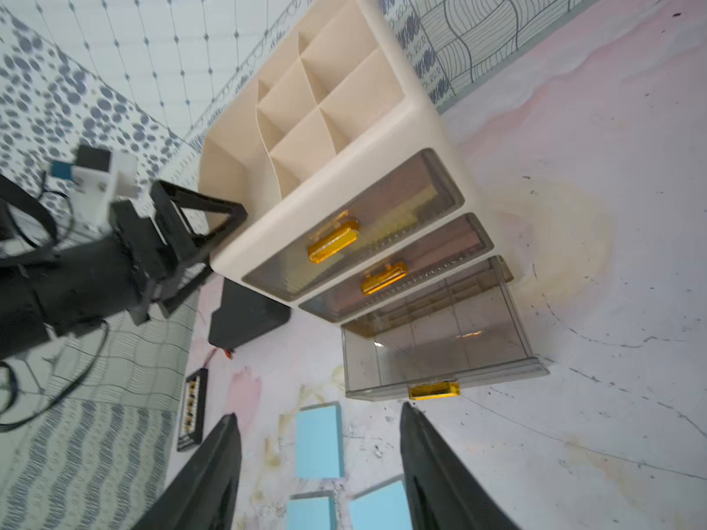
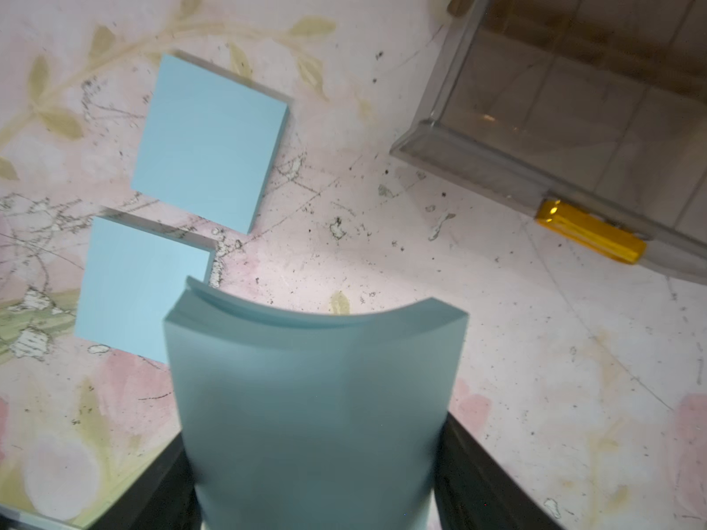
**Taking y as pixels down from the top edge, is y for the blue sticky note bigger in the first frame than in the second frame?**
yes

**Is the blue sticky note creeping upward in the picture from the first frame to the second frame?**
yes

